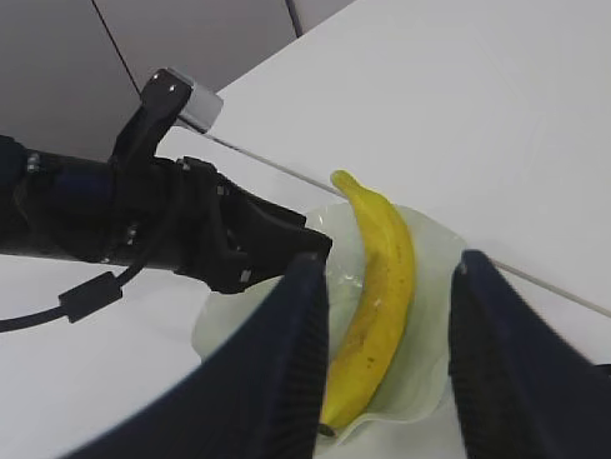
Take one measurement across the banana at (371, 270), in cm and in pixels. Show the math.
True size ≈ 17.6 cm
Endpoints: (366, 409), (375, 192)
Apparent size = √((375 − 366)² + (409 − 192)²) = 217 px
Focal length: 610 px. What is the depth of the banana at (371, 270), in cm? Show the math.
Depth = focal length × true size / apparent size = 610 × 17.6 / 217 = 49.5 cm
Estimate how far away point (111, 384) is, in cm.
51.2
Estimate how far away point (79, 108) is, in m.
1.330
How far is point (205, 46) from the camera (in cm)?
151.5
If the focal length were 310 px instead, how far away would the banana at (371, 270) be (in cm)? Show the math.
Depth = focal length × true size / apparent size = 310 × 17.6 / 217 = 25.1 cm
